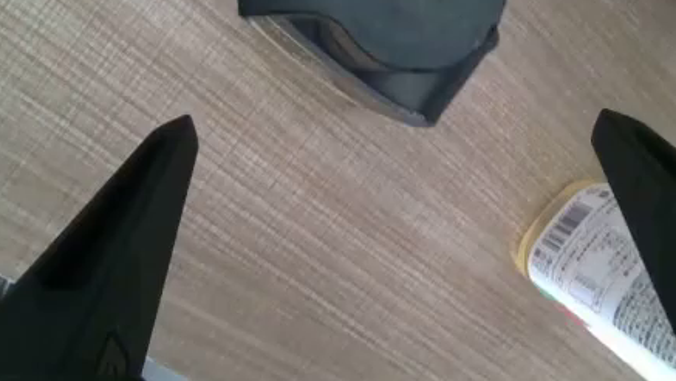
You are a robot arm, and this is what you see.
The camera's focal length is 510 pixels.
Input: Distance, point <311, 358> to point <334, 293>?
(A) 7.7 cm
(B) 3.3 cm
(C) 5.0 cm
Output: B
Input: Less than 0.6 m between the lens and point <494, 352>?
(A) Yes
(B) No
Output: A
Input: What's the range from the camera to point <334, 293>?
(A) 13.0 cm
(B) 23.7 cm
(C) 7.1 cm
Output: B
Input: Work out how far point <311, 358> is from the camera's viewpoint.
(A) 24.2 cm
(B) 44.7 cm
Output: A
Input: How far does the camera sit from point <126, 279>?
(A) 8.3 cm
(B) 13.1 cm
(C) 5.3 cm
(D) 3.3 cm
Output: A
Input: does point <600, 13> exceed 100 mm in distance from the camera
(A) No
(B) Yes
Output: B
